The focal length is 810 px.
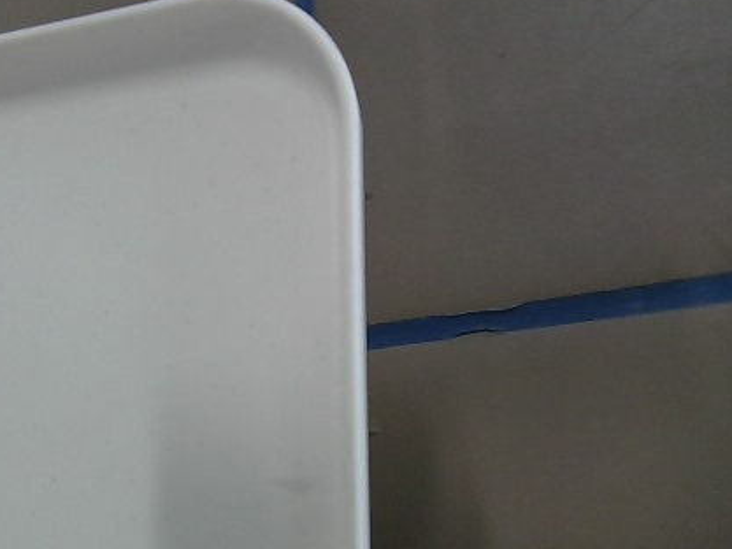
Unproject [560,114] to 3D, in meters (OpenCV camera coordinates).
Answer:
(0.072, -0.059, 0.314)

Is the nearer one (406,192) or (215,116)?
(215,116)

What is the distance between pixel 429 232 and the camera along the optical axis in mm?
326

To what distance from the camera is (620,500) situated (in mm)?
286

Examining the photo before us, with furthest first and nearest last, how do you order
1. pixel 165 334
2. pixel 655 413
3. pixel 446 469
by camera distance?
pixel 446 469 > pixel 655 413 > pixel 165 334

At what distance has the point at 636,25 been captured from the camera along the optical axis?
1.013 feet

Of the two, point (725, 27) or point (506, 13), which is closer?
point (725, 27)

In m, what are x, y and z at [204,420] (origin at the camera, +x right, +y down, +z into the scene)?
(-0.039, 0.035, 0.192)

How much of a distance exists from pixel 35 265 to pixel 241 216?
5.8 cm

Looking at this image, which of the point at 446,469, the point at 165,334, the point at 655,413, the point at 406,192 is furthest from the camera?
the point at 406,192

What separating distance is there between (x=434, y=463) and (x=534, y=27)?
172 mm

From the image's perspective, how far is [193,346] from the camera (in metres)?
0.19

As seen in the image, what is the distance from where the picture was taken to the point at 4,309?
207 mm

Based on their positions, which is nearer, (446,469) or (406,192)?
(446,469)

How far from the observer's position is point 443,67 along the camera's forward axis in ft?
1.09

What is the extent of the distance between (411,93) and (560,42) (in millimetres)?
59

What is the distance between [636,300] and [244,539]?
171 mm

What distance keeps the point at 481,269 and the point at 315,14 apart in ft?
0.45

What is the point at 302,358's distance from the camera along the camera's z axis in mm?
186

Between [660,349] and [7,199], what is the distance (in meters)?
0.22

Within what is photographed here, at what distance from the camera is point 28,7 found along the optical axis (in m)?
0.42

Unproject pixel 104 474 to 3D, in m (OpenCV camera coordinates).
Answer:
(-0.066, 0.050, 0.197)

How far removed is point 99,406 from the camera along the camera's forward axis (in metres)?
0.20
